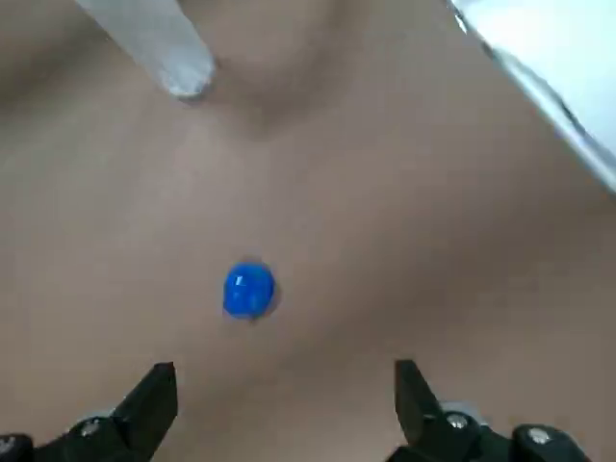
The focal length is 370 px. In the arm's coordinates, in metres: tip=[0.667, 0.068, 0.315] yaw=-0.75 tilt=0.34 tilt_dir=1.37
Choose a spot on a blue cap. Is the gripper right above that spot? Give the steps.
Blue cap: pixel (248, 292)
Spot straight below the gripper: (349, 320)
Error right in the image ~ -0.115 m
Error up in the image ~ 0.034 m
Image right, in the arm's axes = (cos(yaw), sin(yaw)) = (cos(-0.75), sin(-0.75)) = (0.732, -0.682)
Image up, in the arm's axes = (-sin(yaw), cos(yaw)) = (0.682, 0.732)
Move = error right * image right + error up * image up = -0.115 * (0.732, -0.682) + 0.034 * (0.682, 0.732) = (-0.061, 0.103) m
Goal = tip + move = (0.667, 0.068) + (-0.061, 0.103) = (0.606, 0.171) m
Distance to move = sqrt((-0.061)**2 + 0.103**2) = 0.120 m
Lined up (within 0.02 m)? 0.120 >= 0.02, so no
